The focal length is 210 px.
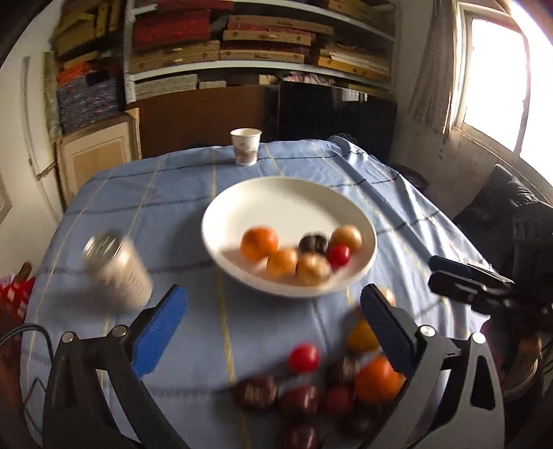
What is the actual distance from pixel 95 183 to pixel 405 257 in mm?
734

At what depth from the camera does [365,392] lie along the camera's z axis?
0.417 ft

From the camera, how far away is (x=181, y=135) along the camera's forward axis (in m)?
1.118

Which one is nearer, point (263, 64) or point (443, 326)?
point (443, 326)

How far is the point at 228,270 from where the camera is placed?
0.745 ft

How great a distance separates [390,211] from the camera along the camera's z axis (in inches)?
15.48

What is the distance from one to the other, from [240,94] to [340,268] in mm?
1220

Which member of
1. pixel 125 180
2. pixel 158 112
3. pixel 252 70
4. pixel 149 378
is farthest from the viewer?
pixel 252 70

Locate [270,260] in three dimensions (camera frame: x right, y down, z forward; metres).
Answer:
(-0.003, 0.036, 0.235)

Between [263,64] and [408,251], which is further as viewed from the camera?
[263,64]

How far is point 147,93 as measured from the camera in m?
0.925

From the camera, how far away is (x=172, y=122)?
1052 millimetres

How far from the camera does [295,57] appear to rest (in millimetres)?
1012

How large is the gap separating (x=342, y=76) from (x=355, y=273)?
1.488 m

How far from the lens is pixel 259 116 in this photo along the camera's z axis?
1196 millimetres

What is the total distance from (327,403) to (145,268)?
277mm

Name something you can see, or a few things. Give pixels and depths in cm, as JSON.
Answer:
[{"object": "white jar", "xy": [119, 269], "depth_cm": 17.0}, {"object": "paper cup", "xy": [246, 147], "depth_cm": 48.0}, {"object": "white bowl", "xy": [287, 207], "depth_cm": 38.2}]

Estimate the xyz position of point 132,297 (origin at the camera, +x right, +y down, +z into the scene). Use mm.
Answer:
(-158, 78, 192)
